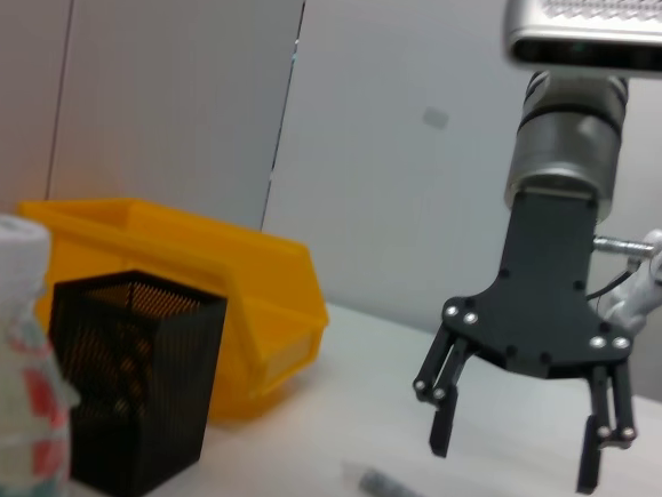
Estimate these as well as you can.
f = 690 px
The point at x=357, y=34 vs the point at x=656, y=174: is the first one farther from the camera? no
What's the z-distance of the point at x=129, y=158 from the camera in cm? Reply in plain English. Its depth is about 64.4 centimeters.
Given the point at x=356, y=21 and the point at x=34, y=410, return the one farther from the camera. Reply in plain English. I'd go with the point at x=356, y=21.
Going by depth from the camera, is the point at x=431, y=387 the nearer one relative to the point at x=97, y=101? yes
